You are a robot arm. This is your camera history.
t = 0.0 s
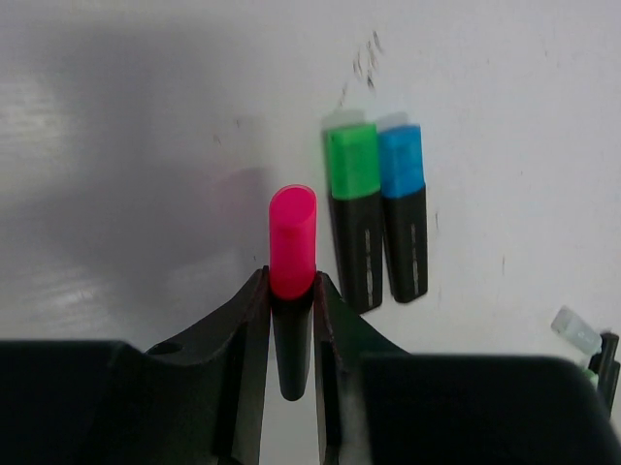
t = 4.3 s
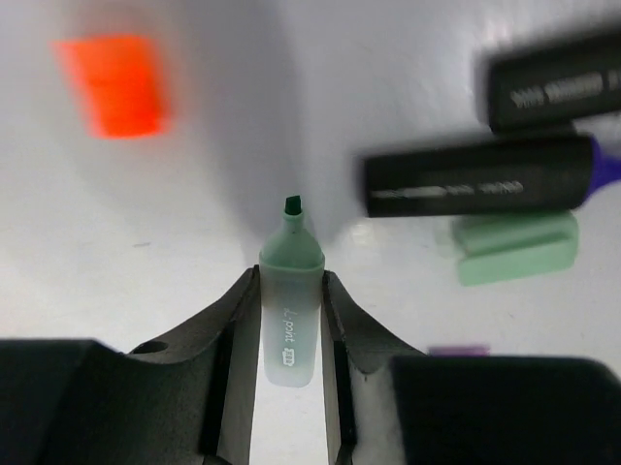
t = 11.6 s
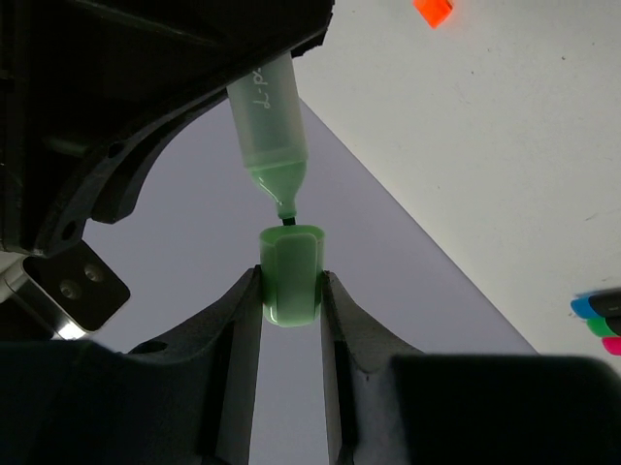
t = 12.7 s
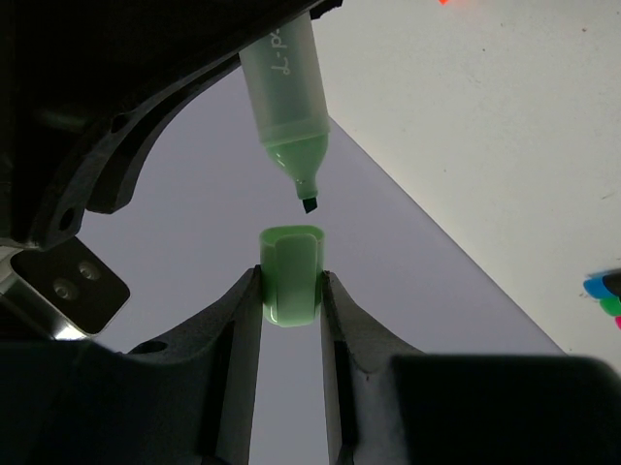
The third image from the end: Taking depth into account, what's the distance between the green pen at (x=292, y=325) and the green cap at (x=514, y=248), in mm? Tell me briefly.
Looks like 89 mm.
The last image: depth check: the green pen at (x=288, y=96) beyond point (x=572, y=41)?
no
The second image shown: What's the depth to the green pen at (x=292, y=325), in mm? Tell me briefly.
Close to 147 mm.
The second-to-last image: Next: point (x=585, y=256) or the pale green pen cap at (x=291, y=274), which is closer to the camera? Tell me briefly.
Should be the pale green pen cap at (x=291, y=274).
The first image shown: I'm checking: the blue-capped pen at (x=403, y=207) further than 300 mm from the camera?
no
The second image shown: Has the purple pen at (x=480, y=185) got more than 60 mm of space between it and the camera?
yes
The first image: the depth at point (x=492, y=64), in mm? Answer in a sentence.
It's about 223 mm away.
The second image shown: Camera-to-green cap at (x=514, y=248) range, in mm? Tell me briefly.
Estimated at 142 mm.
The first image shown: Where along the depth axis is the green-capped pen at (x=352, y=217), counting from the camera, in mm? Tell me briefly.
Estimated at 191 mm.
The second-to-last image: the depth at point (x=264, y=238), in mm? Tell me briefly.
Depth: 135 mm.
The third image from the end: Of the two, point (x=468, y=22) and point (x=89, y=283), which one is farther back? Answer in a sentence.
I'd go with point (x=89, y=283).
